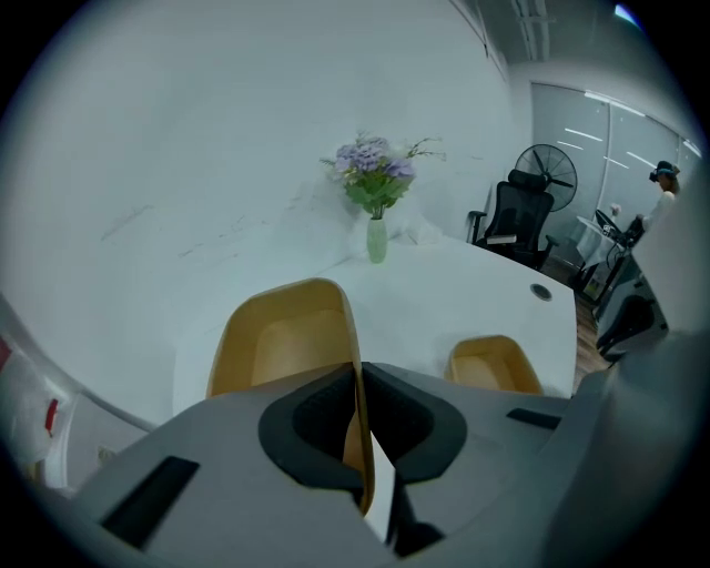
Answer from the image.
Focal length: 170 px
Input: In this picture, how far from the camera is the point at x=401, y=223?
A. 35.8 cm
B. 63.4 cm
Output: B
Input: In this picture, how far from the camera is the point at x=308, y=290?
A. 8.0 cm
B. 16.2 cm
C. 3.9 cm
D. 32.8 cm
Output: B
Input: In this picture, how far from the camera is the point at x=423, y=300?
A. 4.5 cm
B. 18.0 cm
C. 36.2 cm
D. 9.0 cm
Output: C
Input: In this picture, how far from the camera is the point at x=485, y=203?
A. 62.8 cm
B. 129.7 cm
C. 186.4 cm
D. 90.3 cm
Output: B
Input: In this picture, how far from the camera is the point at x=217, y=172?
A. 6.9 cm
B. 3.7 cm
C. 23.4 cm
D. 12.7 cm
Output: C
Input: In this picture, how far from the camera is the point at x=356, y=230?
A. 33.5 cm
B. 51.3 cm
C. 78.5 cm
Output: B
